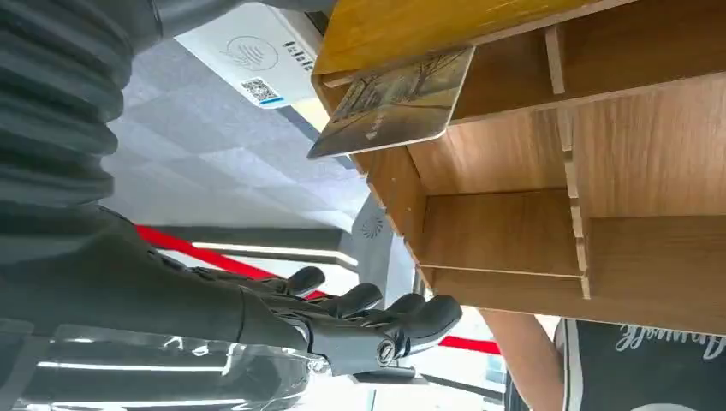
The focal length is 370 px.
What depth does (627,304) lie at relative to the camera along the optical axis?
7.76 inches

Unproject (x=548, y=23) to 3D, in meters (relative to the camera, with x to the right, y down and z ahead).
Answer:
(0.060, -0.060, 0.119)

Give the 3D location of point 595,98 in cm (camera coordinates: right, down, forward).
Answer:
(8.2, -3.9, 13.0)

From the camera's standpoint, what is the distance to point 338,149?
12.9 centimetres

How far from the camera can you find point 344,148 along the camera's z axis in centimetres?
12.8

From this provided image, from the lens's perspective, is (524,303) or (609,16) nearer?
(609,16)

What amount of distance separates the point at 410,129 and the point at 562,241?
0.14 metres

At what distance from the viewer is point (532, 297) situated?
22.5 centimetres

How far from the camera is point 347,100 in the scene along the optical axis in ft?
0.51

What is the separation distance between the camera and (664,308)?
18.8 cm

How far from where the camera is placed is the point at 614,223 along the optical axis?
0.715 ft

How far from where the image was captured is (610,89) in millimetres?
126

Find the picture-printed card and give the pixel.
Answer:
(395, 100)

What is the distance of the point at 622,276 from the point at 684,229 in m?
0.04

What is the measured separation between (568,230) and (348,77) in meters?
0.15

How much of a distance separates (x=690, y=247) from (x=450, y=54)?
0.17 metres

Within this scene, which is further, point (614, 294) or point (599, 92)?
point (614, 294)

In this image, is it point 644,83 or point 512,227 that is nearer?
point 644,83
